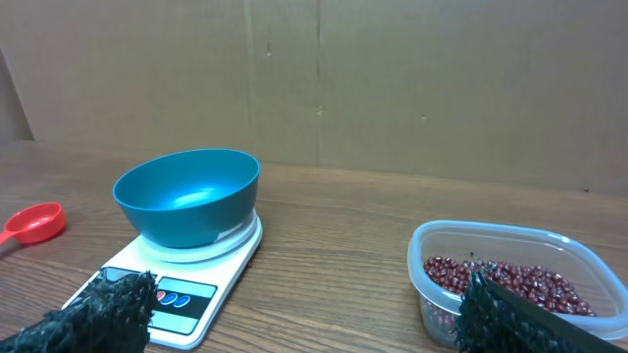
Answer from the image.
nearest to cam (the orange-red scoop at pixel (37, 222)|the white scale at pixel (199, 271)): The white scale.
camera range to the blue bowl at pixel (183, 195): 0.450 metres.
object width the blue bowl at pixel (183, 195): 0.138 metres.
